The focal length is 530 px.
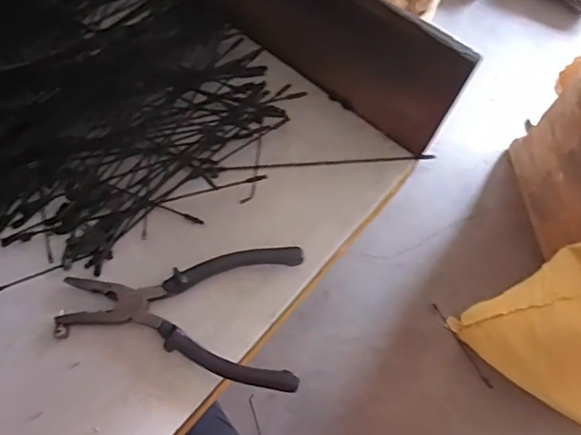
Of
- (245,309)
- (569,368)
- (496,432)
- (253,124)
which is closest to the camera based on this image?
(245,309)

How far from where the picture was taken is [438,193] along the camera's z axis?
4.197ft

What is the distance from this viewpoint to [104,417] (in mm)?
351

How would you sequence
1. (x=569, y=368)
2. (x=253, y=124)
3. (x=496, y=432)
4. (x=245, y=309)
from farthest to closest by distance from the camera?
(x=496, y=432) → (x=569, y=368) → (x=253, y=124) → (x=245, y=309)

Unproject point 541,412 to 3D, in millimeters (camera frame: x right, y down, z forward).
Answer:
(534, 415, 1138)

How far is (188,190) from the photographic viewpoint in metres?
0.42

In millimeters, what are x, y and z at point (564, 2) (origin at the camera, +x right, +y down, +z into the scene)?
(840, -663, 1648)

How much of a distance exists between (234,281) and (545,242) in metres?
1.04

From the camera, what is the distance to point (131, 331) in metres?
0.37

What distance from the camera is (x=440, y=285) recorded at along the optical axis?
4.002 feet

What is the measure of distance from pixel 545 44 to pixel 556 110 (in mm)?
640

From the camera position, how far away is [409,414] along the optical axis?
109.8 centimetres

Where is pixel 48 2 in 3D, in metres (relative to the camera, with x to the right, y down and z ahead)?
(-0.227, -0.202, 0.488)

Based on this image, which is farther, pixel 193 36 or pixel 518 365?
pixel 518 365

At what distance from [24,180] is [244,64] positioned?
21.1 centimetres

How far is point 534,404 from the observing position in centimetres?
113.7

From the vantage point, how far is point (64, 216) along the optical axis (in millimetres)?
404

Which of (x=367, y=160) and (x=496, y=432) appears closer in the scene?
(x=367, y=160)

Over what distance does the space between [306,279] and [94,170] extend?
0.19 metres

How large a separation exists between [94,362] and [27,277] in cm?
8.5

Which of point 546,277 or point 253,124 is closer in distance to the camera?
point 253,124

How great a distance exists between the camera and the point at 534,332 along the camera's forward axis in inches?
39.35

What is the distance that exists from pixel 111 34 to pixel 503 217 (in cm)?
107.2
